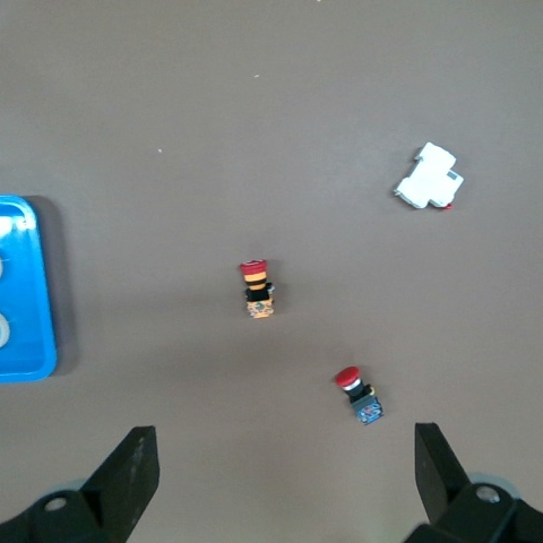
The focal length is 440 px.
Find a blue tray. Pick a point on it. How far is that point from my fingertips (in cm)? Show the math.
Where the fingertips would meet: pixel (285, 432), depth ≈ 16.4 cm
Blue tray: pixel (1, 223), depth ≈ 61.8 cm
Ahead = object depth - fingertip depth = 61.8 - 16.4 = 45.4 cm
Right of the fingertips ≈ -43.5 cm
Down from the fingertips ≈ -13.1 cm
Distance = sqrt(ahead^2 + right^2 + down^2) = sqrt(45.4^2 + (-43.5)^2 + (-13.1)^2) = 64.2 cm
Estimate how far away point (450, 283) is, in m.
0.621
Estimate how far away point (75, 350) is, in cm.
64.4
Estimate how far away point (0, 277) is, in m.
0.629
